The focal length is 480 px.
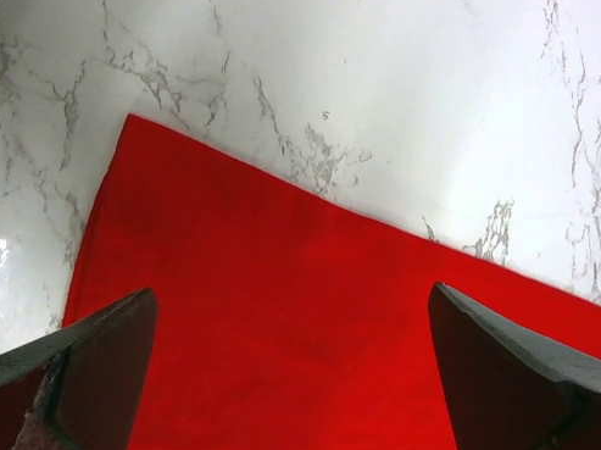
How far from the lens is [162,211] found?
0.179 m

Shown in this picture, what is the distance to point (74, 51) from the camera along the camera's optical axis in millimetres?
163

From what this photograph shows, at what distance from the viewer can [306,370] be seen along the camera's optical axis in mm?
208

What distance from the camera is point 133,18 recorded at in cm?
16.9

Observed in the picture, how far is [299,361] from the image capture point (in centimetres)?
20.7

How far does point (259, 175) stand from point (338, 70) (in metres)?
0.056

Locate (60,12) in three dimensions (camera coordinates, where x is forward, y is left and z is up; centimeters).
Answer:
(16.0, 8.1, 7.1)

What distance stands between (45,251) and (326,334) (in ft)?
0.385

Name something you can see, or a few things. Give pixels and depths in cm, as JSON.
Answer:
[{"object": "red cloth", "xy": [301, 360], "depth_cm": 20.7}]

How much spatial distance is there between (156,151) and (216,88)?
0.033 metres

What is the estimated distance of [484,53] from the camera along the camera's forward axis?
0.231 m

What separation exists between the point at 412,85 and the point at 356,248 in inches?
3.04

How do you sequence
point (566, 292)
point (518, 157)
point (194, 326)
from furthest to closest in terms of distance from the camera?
point (566, 292)
point (518, 157)
point (194, 326)

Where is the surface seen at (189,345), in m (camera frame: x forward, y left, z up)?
(0.187, 0.044, -0.048)

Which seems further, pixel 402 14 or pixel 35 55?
pixel 402 14

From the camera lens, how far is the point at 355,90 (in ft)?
0.676

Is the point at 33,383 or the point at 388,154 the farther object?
the point at 388,154

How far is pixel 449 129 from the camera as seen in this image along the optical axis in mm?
227
